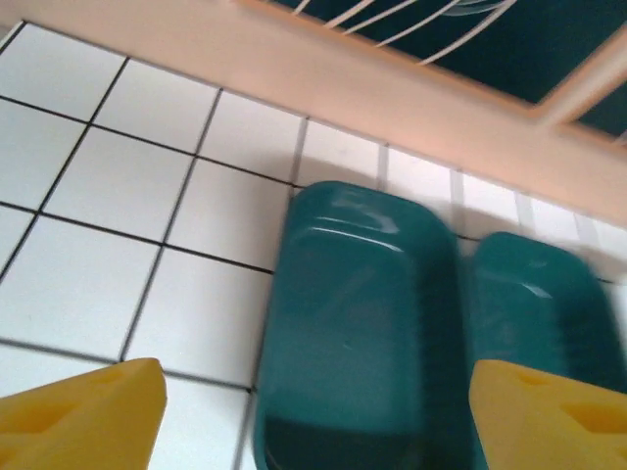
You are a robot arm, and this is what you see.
Which is nearer to the camera, would you say: the surface at x=61, y=262 or the surface at x=233, y=214?
=> It's the surface at x=61, y=262.
How far is the surface at x=357, y=355 from me, looking through this camera, in m? No need to be exact.
=> Close to 0.34 m.
The surface at x=290, y=35 — depth, in m? No need to be exact.
=> Estimated at 0.36 m.
